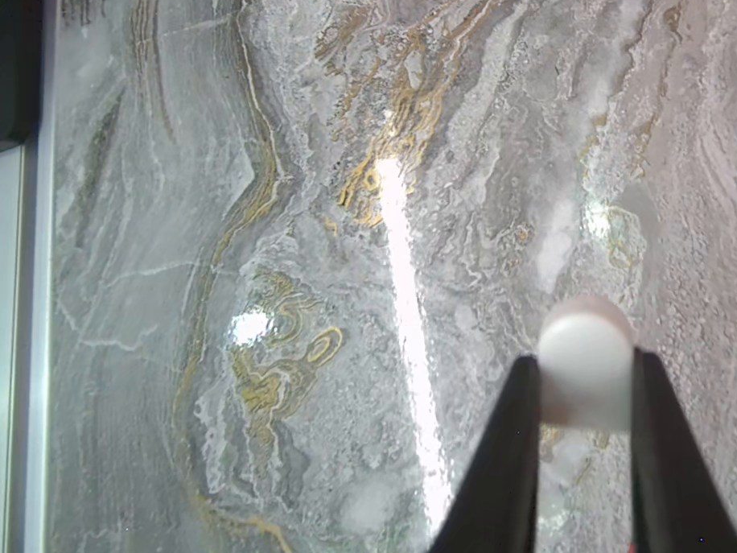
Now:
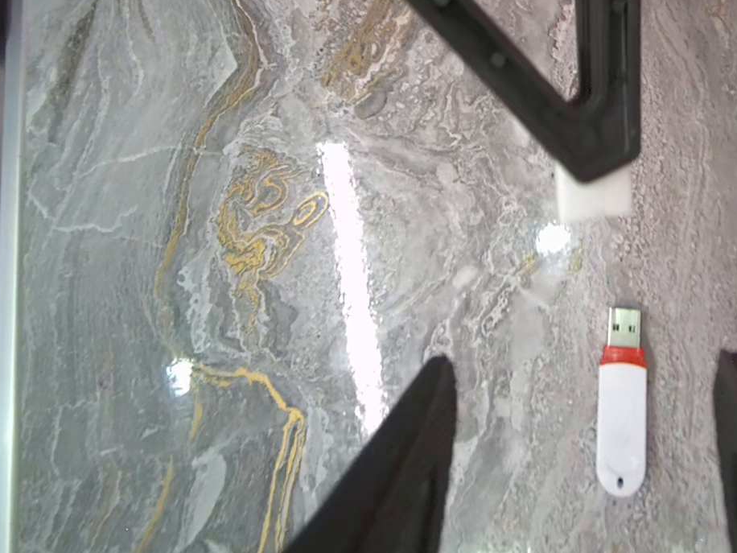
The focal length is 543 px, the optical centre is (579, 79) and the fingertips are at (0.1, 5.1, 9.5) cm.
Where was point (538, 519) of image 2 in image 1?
out of view
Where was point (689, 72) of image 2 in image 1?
out of view
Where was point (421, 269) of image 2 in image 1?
[435, 426]
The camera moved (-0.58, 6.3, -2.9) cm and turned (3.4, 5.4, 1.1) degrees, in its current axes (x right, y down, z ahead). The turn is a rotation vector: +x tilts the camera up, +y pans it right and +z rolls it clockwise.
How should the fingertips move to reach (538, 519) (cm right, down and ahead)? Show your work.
Same point in image 1: out of view, so can't triangulate
Depth by eye ≈ 19.0 cm
Right of the camera ≈ -1.4 cm
Down from the camera ≈ 14.4 cm
Offset = (right, down, depth) - fingertips = (-1.4, 14.4, 19.0) - (0.1, 5.1, 9.5) = (-1.5, 9.3, 9.5) cm
Between the fingers? no
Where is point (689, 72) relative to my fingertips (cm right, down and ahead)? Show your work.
Same point in image 1: out of view, so can't triangulate
Depth by eye ≈ 23.5 cm
Right of the camera = (x - centre x) * depth / focal length = (689 - 579) * 23.5 / 543 = 4.8 cm
Down from the camera = (y - centre y) * depth / focal length = (72 - 79) * 23.5 / 543 = -0.3 cm
Offset = (right, down, depth) - fingertips = (4.8, -0.3, 23.5) - (0.1, 5.1, 9.5) = (4.7, -5.4, 14.0) cm
Between the fingers? no
